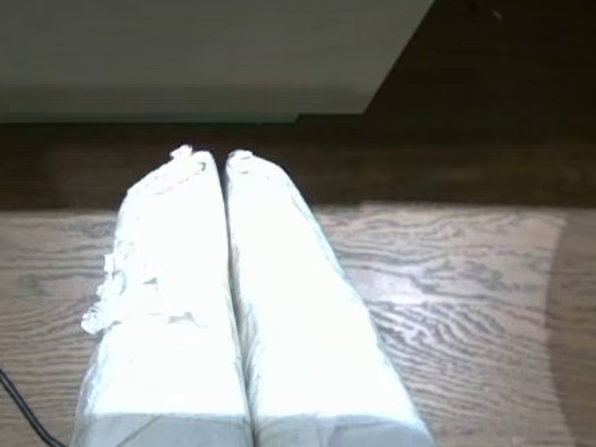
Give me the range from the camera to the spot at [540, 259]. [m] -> ~0.917 m.
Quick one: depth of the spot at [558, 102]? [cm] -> ~96.6 cm.
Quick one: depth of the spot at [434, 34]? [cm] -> ~96.5 cm.
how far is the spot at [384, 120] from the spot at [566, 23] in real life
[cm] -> ~23.5 cm.
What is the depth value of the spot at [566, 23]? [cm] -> ~99.4 cm.
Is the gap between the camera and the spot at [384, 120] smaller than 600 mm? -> No.
